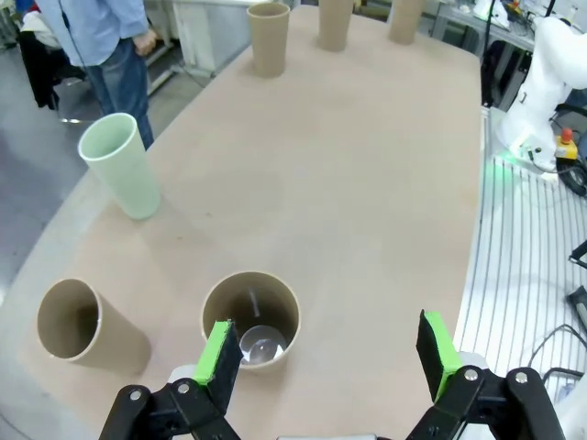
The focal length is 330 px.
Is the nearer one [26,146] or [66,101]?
[26,146]

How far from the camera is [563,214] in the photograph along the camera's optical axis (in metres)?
0.705

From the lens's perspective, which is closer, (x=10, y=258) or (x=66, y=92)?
(x=10, y=258)

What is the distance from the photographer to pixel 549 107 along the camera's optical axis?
644mm

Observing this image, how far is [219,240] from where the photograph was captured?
1.585ft

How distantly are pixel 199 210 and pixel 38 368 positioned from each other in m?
0.367

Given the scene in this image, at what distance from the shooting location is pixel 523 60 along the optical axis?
1.504 metres

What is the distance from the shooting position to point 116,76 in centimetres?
100.8

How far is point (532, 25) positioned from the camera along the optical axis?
149.3 cm

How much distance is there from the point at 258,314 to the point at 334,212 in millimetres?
212

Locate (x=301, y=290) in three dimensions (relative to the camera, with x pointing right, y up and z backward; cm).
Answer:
(0.9, -8.7, -44.8)

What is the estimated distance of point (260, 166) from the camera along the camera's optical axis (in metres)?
0.559

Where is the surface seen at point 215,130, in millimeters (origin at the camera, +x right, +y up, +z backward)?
(-150, 182, -603)

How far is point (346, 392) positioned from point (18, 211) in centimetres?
211.6

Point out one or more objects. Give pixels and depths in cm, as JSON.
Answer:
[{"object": "tan cup", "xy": [252, 319], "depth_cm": 38.4}]

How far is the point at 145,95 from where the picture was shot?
1193mm

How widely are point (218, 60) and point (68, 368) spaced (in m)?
2.265

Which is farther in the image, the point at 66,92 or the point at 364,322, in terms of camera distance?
the point at 66,92
